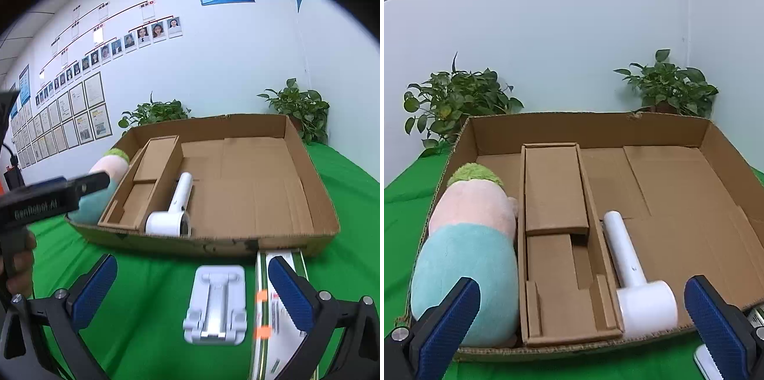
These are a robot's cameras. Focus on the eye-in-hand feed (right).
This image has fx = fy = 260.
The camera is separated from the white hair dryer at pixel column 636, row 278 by 22.8 centimetres.
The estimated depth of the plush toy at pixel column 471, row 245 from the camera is 17.7 centimetres.
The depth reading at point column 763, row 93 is 63.6 centimetres.
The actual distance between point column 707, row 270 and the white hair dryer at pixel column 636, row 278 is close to 11.4 centimetres.
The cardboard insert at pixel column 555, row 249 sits 25.9 centimetres from the camera.
